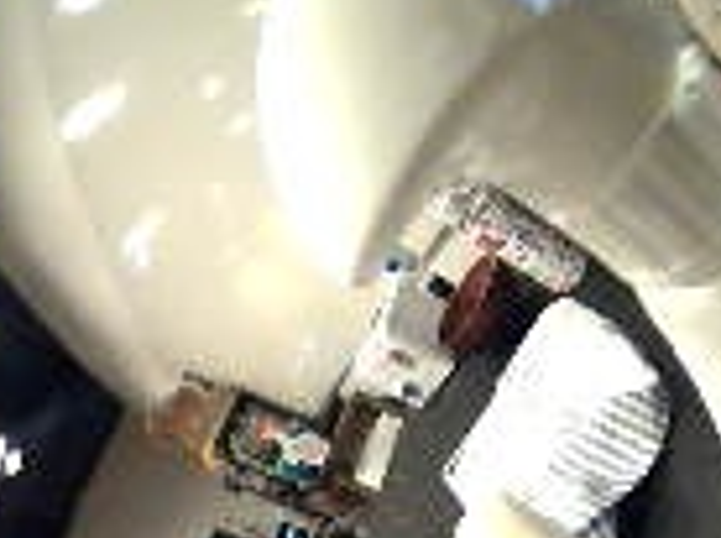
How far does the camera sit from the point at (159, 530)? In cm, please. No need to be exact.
456
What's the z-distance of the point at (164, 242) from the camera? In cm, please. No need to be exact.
154
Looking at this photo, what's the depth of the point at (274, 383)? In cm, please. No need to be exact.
217
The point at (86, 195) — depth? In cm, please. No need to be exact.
150
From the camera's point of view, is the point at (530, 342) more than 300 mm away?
Yes.
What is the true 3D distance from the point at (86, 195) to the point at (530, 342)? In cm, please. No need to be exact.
174
